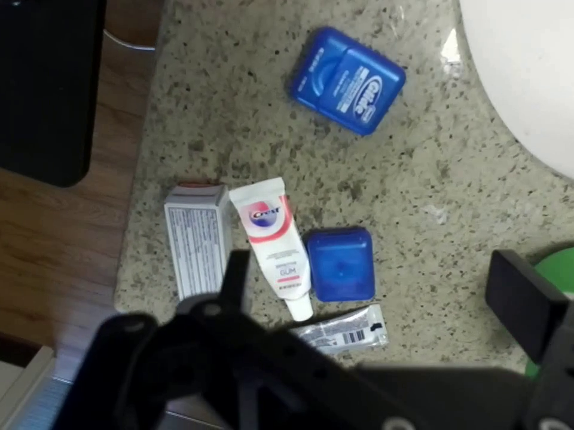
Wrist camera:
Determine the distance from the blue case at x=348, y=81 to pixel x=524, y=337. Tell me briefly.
Estimated: 14.7 cm.
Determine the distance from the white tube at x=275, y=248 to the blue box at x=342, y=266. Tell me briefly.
Estimated: 4.6 cm.
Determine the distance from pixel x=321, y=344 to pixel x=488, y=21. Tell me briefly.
Estimated: 23.2 cm.
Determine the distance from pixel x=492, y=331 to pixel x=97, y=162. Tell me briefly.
Estimated: 115.3 cm.
